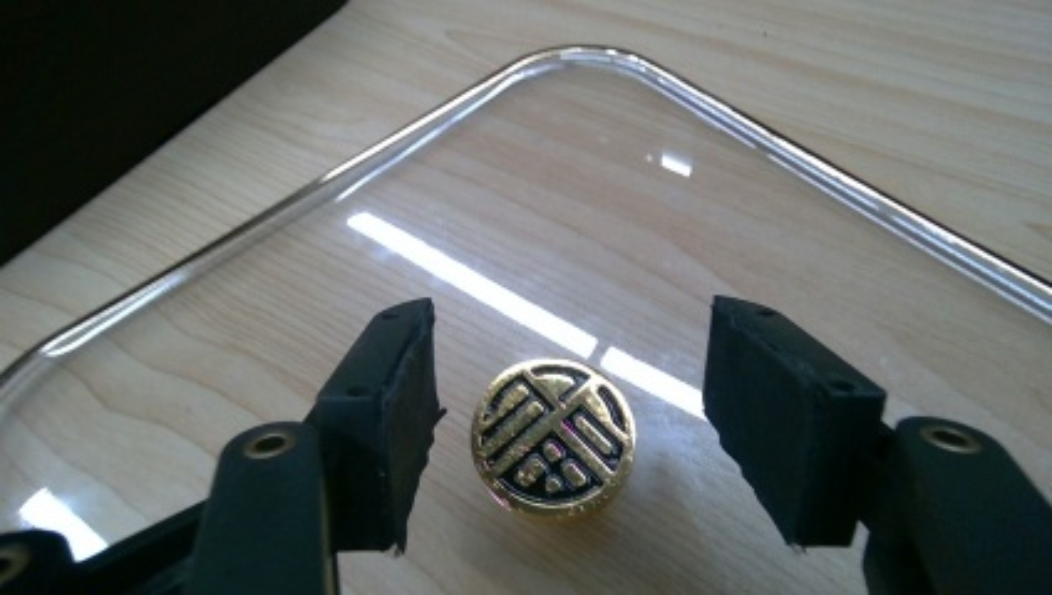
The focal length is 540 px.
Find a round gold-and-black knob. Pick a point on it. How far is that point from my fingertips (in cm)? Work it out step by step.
Where the fingertips would meet: pixel (567, 328), depth ~ 11.2 cm
Round gold-and-black knob: pixel (554, 435), depth ~ 10.9 cm
Ahead = object depth - fingertip depth = 10.9 - 11.2 = -0.3 cm
Right of the fingertips ~ -0.3 cm
Down from the fingertips ~ 2.1 cm
Straight-line distance = sqrt(ahead**2 + right**2 + down**2) = sqrt((-0.3)**2 + (-0.3)**2 + 2.1**2) = 2.1 cm
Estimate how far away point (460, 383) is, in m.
0.147
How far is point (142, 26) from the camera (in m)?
0.188
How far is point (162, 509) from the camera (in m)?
0.135
